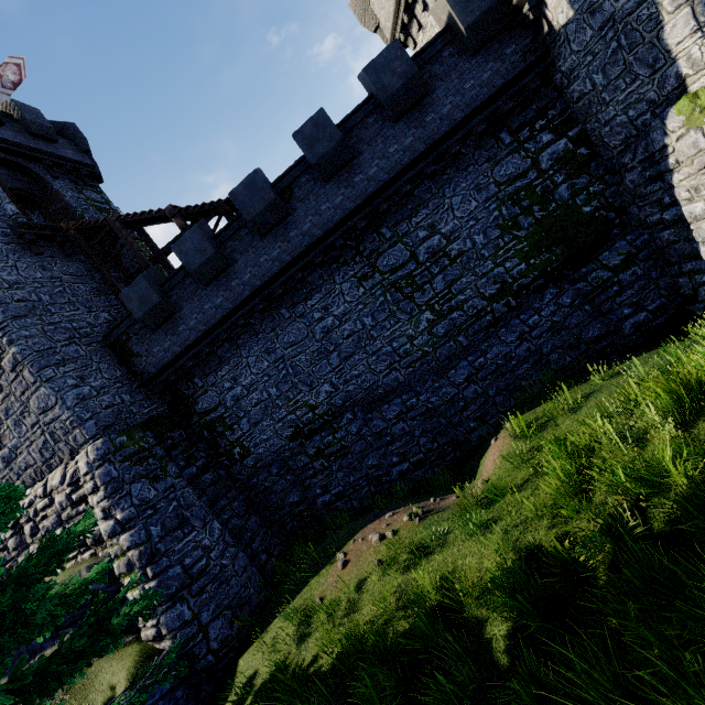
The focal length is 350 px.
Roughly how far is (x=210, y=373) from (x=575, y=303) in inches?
564

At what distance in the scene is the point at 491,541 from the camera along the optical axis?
6.66m

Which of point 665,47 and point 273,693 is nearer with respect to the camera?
point 273,693

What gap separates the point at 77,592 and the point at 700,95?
55.8 feet

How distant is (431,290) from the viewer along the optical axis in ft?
43.5

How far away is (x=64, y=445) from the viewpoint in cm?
1286

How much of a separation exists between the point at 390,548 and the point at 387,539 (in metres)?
0.80

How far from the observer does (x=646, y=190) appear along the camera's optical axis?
10680 millimetres

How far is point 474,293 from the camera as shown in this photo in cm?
1309

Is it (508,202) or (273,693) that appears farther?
(508,202)

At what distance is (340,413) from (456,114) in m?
11.5

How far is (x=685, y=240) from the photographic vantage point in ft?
33.6

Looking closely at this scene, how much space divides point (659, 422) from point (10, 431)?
1938 centimetres

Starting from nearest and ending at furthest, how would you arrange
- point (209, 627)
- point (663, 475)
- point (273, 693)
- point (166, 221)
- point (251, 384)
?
point (663, 475), point (273, 693), point (209, 627), point (251, 384), point (166, 221)

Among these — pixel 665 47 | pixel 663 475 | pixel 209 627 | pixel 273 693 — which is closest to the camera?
pixel 663 475

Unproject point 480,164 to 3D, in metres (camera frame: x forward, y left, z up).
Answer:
(12.25, -4.46, 6.53)

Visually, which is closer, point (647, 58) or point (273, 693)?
point (273, 693)

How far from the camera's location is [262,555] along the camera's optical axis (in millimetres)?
13758

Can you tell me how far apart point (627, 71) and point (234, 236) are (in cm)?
1290

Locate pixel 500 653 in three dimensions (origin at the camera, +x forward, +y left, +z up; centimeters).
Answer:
(530, -223, -453)

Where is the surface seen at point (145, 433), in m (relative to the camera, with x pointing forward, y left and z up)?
(13.21, 7.74, -3.03)

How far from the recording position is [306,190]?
12680mm

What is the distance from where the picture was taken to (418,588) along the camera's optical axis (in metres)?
6.70
